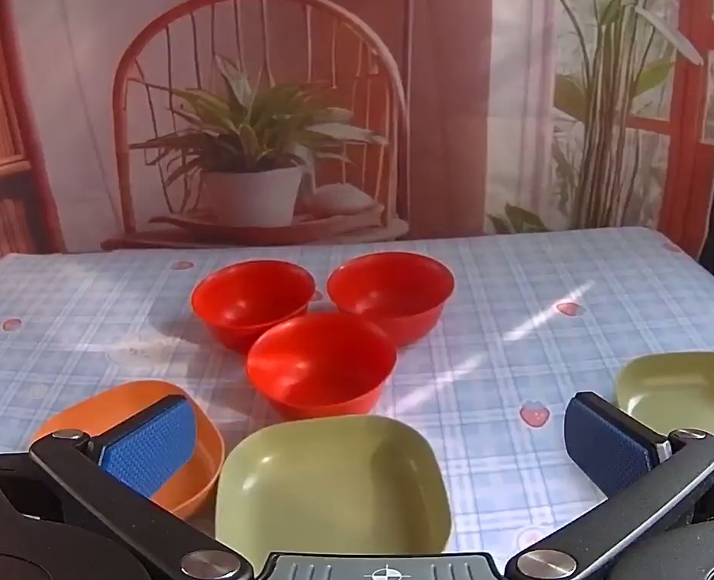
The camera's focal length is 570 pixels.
How far from the camera would you say the spot at pixel column 453, row 213 is, in cm?
approx. 82.7 cm
Camera-wise, the spot at pixel column 486, row 514 or the spot at pixel column 476, row 175, which is closer?
the spot at pixel column 486, row 514
Give me the depth of the spot at pixel column 266, row 107. Answer in cm.
approx. 72.6 cm
What's the camera's distance to the spot at pixel column 586, row 294, in cm?
approx. 57.5 cm
The spot at pixel column 136, row 181 is less than 46 cm from camera, true? (Y/N)
N
depth of the spot at pixel column 229, row 411
Answer in cm.
approx. 46.5 cm
